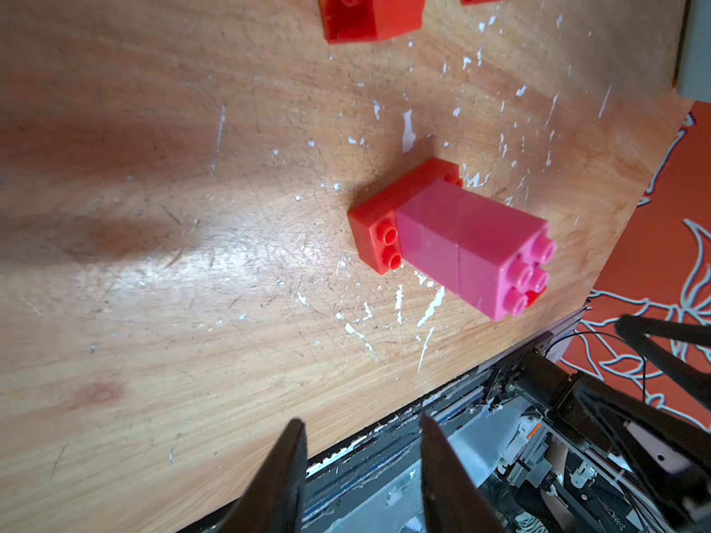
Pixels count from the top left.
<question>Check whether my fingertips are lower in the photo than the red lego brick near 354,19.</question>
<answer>Yes.</answer>
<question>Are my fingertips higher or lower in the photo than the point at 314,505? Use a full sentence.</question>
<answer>The fingertips are higher in the photo.</answer>
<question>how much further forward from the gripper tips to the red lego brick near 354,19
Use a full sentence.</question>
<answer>Moving straight along its axis, the tool tip reaches the level of the red lego brick near 354,19 after 2.4 inches.</answer>
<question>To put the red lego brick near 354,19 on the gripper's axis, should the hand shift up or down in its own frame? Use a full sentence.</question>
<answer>In the gripper's own frame, the vertical direction toward the red lego brick near 354,19 is up.</answer>
